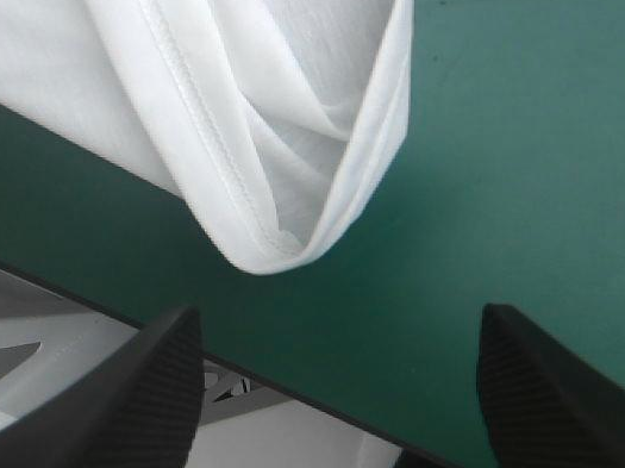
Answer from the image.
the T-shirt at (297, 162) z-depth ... 18.4 cm
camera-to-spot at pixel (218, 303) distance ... 20.4 cm
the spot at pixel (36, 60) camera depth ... 17.8 cm
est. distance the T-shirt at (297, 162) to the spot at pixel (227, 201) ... 2.5 cm
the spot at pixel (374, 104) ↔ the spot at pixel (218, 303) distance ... 8.5 cm
